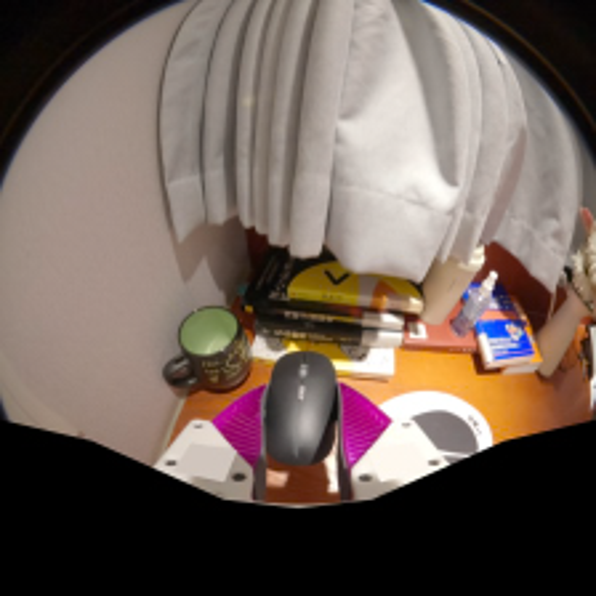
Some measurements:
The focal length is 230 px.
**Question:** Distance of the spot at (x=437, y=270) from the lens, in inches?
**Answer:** 12.2 inches

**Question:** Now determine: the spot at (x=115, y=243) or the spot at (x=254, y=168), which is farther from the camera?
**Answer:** the spot at (x=254, y=168)

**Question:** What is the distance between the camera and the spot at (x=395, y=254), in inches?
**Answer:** 7.1 inches

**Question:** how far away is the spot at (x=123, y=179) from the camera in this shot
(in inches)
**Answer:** 5.6 inches

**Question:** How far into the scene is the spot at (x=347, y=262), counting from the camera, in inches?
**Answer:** 7.7 inches

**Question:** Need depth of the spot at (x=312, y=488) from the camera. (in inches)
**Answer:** 8.3 inches

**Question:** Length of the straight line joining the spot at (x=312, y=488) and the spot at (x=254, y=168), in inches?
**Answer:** 14.4 inches

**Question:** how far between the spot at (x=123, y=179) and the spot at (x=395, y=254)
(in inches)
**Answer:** 9.9 inches

